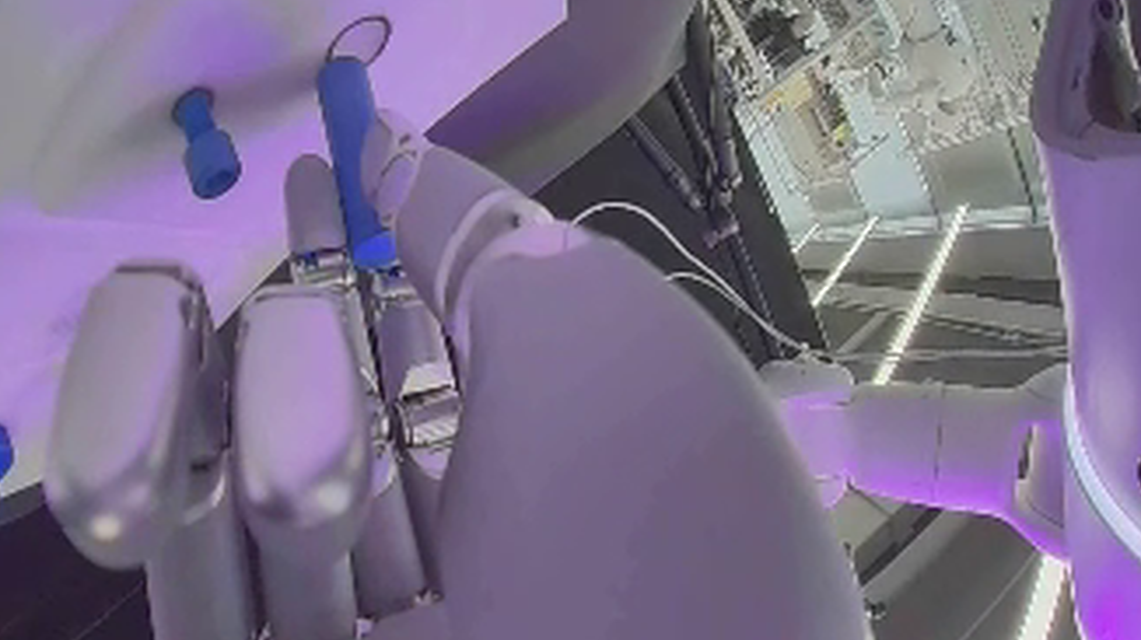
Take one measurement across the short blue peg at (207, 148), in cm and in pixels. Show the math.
Real span ~ 2.4 cm
Edges: (193, 88), (219, 193)
Span in pixels = sqrt((219 - 193)**2 + (193 - 88)**2) = 108 px
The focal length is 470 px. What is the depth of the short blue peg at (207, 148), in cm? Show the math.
Depth = focal length * real span / span in pixels = 470 * 2.4 / 108 = 10.4 cm
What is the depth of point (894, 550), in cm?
270.4
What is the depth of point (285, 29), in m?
0.10
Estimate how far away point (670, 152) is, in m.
0.67
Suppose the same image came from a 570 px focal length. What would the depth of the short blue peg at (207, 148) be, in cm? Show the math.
Depth = focal length * real span / span in pixels = 570 * 2.4 / 108 = 12.7 cm
